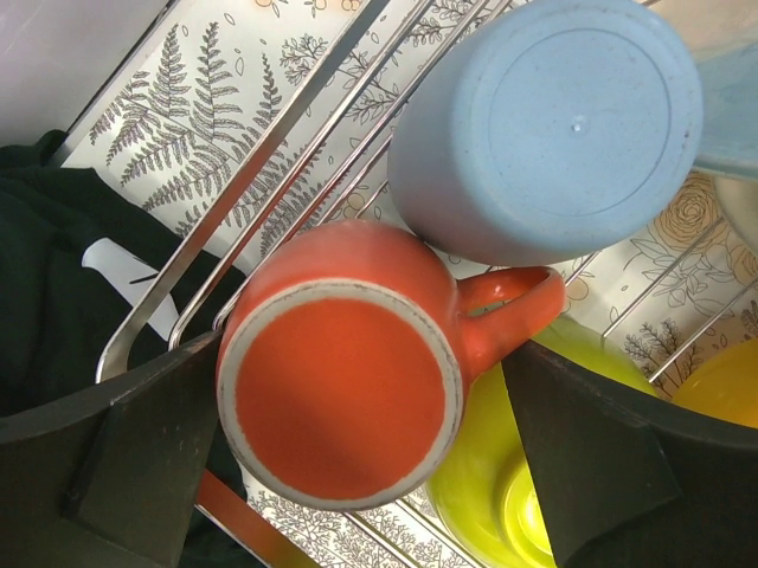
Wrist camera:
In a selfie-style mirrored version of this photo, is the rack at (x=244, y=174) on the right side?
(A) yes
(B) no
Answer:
(A) yes
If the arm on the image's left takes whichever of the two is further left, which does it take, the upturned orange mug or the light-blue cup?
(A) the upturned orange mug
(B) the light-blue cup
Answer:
(A) the upturned orange mug
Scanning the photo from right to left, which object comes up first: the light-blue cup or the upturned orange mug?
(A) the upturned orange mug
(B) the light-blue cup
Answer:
(B) the light-blue cup
